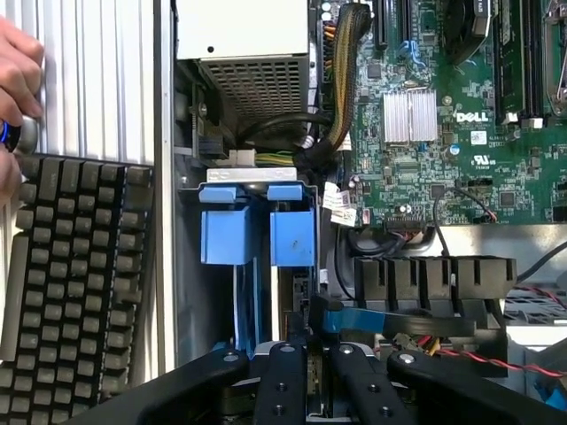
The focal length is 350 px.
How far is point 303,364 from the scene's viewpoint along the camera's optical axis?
10.0 cm

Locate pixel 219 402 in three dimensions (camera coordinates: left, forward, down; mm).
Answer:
(18, 96, 52)

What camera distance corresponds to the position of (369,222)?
0.302 m

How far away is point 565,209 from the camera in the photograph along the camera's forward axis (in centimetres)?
29.2

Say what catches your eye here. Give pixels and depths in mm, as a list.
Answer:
- green motherboard (461, 141): 300 mm
- blue-railed silver-grey disk (232, 235): 172 mm
- black keyboard (75, 274): 313 mm

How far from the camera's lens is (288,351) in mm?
108

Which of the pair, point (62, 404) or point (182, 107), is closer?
point (182, 107)

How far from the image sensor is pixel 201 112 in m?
0.192

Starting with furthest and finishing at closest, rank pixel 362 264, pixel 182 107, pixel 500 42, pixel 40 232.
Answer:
pixel 40 232 > pixel 500 42 > pixel 362 264 > pixel 182 107

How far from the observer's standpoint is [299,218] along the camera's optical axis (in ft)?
0.562

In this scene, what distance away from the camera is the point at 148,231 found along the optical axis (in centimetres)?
31.8

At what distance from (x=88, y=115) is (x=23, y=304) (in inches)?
7.45

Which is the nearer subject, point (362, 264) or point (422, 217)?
point (362, 264)

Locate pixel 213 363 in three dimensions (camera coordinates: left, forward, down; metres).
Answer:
(0.020, 0.099, 0.042)

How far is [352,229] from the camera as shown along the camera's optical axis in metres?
0.310

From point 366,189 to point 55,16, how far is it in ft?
1.168

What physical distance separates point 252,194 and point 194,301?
0.068 metres

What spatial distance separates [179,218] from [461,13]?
249 millimetres
